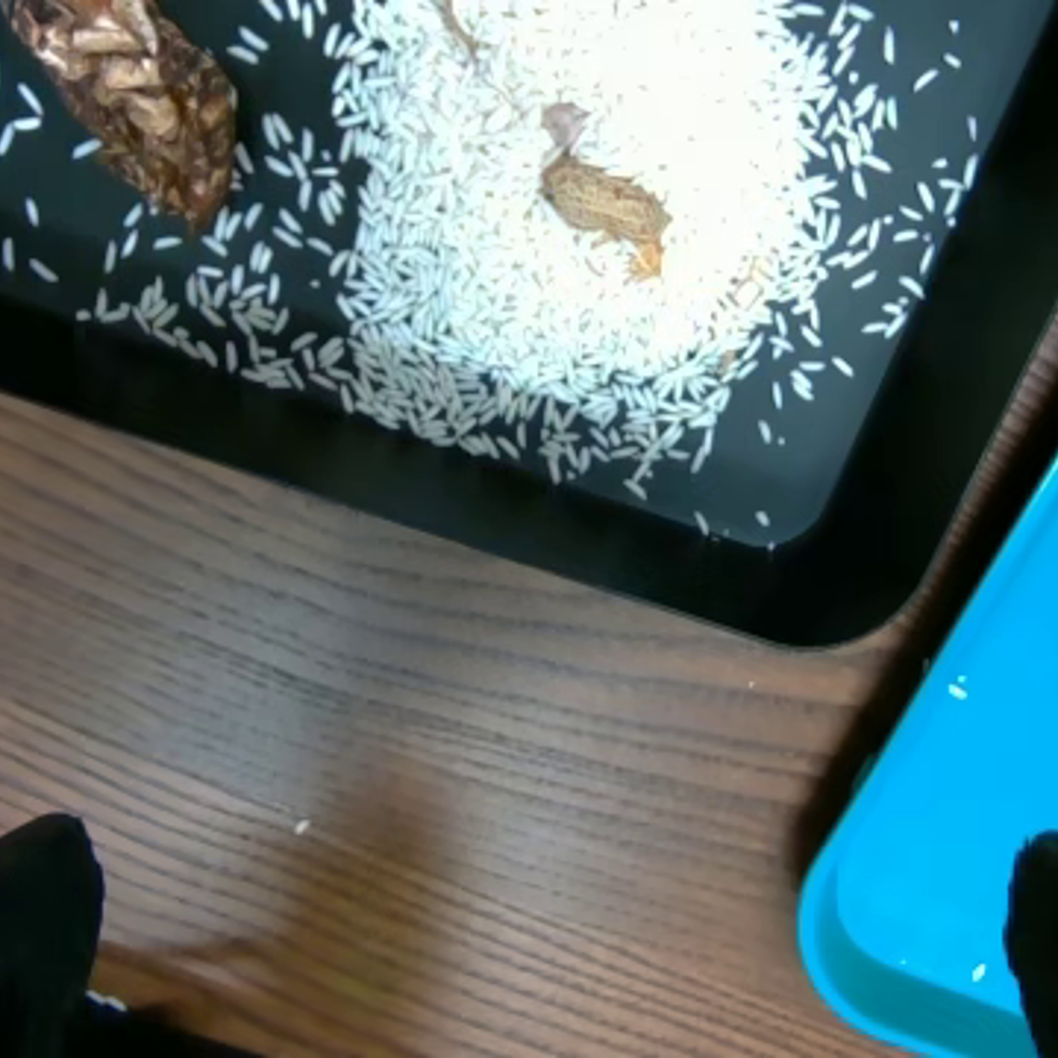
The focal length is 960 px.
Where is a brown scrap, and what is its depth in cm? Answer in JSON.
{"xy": [148, 89], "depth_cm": 18.2}
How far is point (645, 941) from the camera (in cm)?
28.2
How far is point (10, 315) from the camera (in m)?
0.212
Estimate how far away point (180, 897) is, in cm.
27.2
